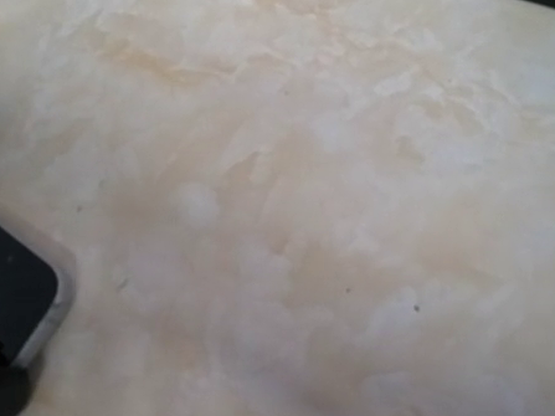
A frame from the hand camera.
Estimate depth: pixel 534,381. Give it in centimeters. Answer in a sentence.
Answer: Pixel 534,381 sits about 16.8 cm away.
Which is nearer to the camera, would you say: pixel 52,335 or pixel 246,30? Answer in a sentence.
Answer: Pixel 52,335 is closer.
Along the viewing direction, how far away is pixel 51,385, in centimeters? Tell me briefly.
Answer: Somewhere near 19.7 cm.
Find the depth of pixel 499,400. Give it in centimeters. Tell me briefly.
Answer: Approximately 16.8 cm.
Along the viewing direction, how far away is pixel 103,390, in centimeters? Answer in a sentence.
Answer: It's roughly 19.3 cm from the lens.
